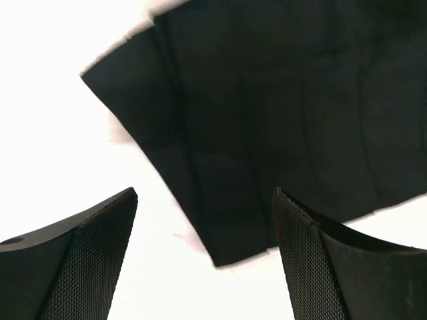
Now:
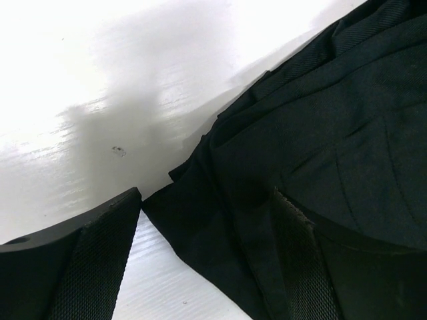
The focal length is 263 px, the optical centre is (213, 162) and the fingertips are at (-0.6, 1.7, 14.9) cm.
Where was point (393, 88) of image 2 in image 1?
[376, 15]
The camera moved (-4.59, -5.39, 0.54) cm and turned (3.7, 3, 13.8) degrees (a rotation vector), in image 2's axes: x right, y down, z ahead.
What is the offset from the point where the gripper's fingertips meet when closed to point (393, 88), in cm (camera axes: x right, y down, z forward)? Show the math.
In image 1: (376, 15)
Lens distortion: small
Corrected for the turn = (376, 15) rotated by (-3.7, -3, -13.8) degrees = (317, 9)
Parallax in y = 9 - 88 = -79 px
Pixels from centre = 9 - 162 = -153 px
Depth = (focal length * move down - pixels from centre * move ahead) / parallax = (263 * (-5.39) - (-153) * 0.54) / (-79) = (-1417.57 - (-82.62)) / (-79) = -1334.95 / (-79) = 16.9 cm
Right of the camera ≈ 11.7 cm
Down from the camera ≈ -4.9 cm
From the fingertips = (right, down, depth) - fingertips = (11.7, -4.9, 16.9) - (-0.6, 1.7, 14.9) = (12.3, -6.6, 2.0) cm
Is that point where the fingertips would close? no
